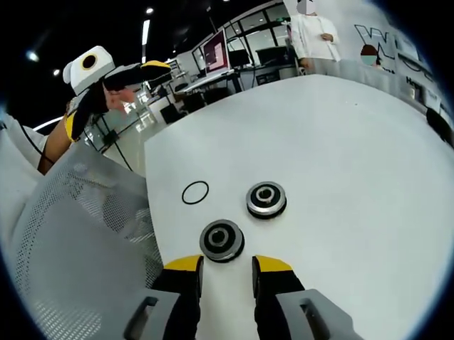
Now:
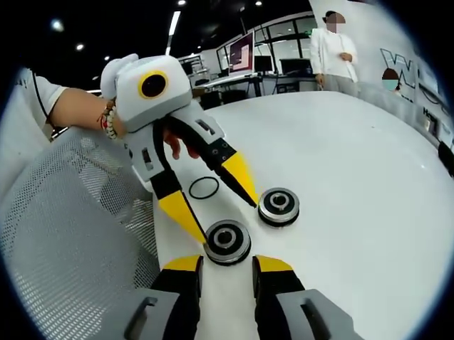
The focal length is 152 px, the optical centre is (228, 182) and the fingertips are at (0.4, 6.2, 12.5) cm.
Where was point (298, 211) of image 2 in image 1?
[286, 201]
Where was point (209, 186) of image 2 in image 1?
[200, 190]
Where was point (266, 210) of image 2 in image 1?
[254, 205]
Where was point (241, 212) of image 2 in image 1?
[232, 210]
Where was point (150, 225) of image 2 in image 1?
[152, 235]
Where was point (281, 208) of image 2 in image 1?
[268, 200]
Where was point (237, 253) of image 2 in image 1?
[231, 250]
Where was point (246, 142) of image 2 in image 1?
[230, 140]
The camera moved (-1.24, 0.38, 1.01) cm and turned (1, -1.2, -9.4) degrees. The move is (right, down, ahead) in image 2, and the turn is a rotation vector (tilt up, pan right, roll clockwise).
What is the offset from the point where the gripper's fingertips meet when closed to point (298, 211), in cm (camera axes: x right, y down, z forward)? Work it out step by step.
In image 1: (286, 201)
Lens distortion: too large to triangulate
Depth ~ 13.8 cm
Right of the camera ~ 7.1 cm
Down from the camera ~ 2.9 cm
Offset = (right, down, depth) - fingertips = (7.1, 2.9, 13.8) - (0.4, 6.2, 12.5) = (6.7, -3.3, 1.3) cm
Is that point where the fingertips would close? no
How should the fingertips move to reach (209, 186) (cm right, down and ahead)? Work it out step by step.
In image 1: (200, 190)
Lens distortion: small
Without the rotation = (200, 190) rotated by (-1, 1.2, 9.4) degrees = (202, 188)
Shift in x = 202 - 209 = -7 px, too small to triangulate
Depth ~ 20.7 cm
Right of the camera = (x - centre x) * depth / focal length = (209 - 228) * 20.7 / 152 = -2.6 cm
Down from the camera = (y - centre y) * depth / focal length = (186 - 182) * 20.7 / 152 = 0.5 cm
Offset = (right, down, depth) - fingertips = (-2.6, 0.5, 20.7) - (0.4, 6.2, 12.5) = (-3.0, -5.7, 8.2) cm
Is that point where the fingertips would close? no
